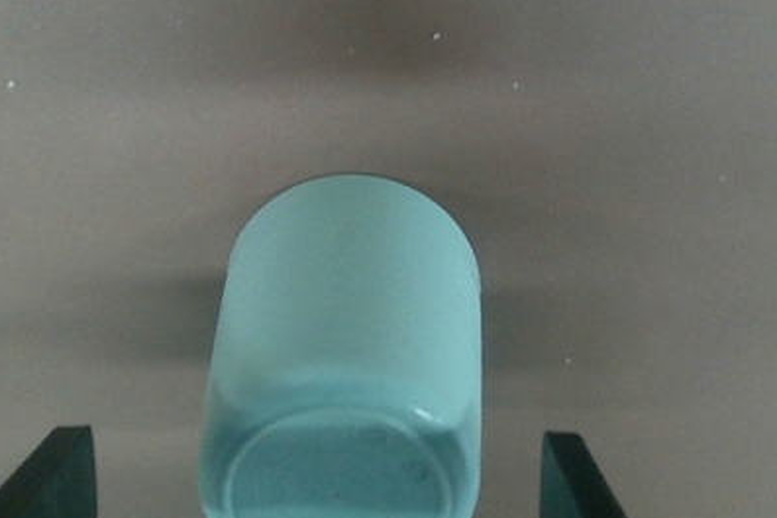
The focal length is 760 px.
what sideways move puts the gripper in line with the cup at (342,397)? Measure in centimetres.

right: 0.5cm

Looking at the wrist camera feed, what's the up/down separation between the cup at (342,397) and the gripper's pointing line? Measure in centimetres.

up: 2.2cm

